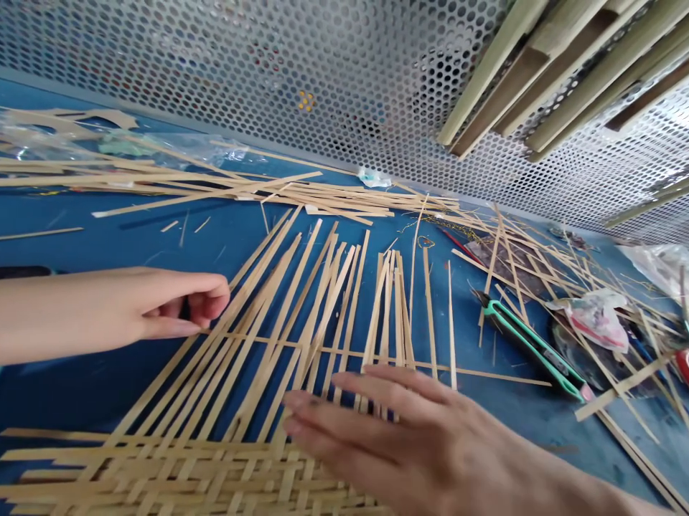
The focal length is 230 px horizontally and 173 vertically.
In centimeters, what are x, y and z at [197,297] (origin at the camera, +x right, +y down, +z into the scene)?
(-11.2, 4.1, 19.4)

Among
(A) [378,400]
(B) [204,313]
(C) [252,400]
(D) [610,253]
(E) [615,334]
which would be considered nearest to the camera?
(A) [378,400]

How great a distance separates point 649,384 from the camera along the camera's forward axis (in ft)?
0.735

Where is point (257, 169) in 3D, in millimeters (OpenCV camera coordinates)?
(-122, -171, 348)

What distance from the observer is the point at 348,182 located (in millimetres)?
377

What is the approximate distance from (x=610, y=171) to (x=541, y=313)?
0.365 m

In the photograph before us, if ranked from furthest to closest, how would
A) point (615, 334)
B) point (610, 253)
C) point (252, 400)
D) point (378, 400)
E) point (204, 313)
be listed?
point (610, 253)
point (615, 334)
point (204, 313)
point (252, 400)
point (378, 400)

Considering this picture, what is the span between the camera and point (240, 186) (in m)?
0.293

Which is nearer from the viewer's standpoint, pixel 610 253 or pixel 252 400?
pixel 252 400

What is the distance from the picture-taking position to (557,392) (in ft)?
0.626

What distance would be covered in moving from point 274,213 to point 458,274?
0.843 ft

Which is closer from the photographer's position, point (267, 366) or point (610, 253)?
point (267, 366)

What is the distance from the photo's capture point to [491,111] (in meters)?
0.269

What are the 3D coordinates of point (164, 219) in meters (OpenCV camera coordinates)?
(-0.177, -0.052, 0.255)

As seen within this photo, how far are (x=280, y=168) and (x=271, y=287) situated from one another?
263mm

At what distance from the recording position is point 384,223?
321 mm

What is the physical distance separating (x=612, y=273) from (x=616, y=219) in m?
0.188

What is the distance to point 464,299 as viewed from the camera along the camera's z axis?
0.257 m

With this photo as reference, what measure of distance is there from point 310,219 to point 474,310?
0.249m

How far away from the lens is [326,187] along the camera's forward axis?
13.58 inches

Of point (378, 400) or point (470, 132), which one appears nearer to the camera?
point (378, 400)

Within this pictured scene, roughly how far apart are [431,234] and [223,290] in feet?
0.914

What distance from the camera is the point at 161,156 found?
0.308 meters
